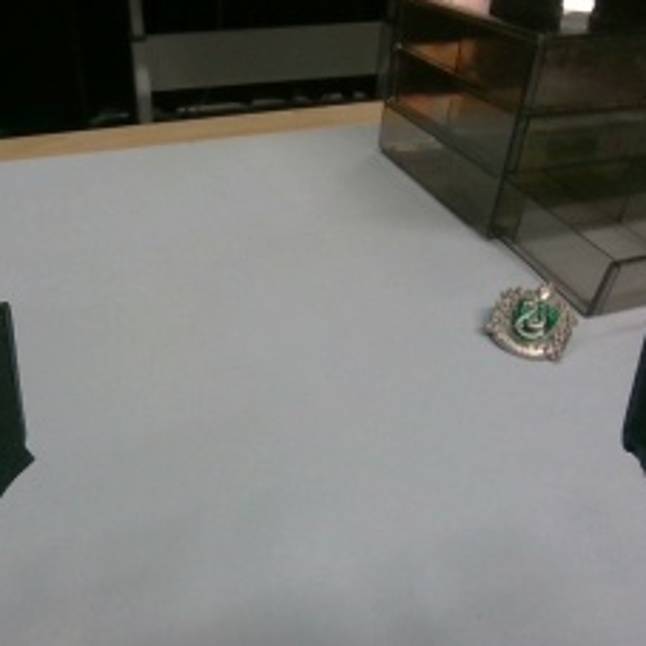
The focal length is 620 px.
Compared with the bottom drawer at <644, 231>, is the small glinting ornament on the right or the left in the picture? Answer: left
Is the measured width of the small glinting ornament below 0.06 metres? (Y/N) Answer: Y
